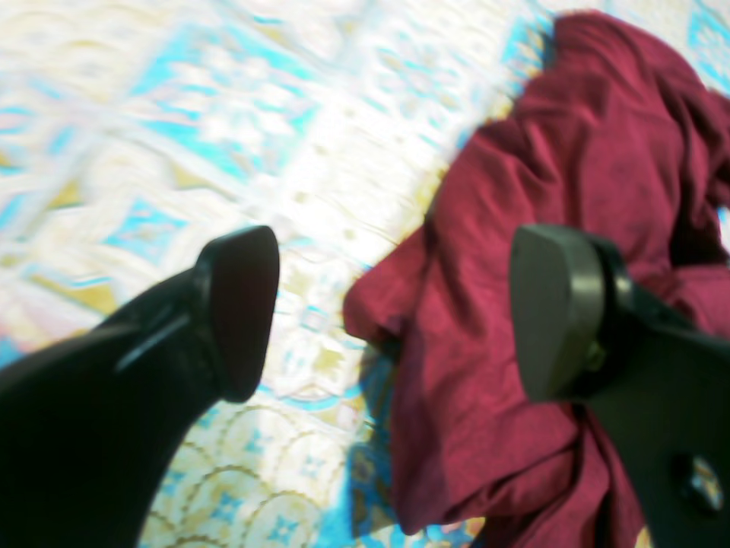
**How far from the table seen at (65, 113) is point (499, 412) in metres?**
0.259 meters

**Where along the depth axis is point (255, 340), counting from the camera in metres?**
0.097 meters

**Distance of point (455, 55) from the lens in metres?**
0.305 meters

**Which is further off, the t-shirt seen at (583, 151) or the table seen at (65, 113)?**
the t-shirt

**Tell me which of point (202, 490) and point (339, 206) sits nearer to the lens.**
point (202, 490)

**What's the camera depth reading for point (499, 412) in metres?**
0.206 meters

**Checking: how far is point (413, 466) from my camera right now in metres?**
0.193 meters

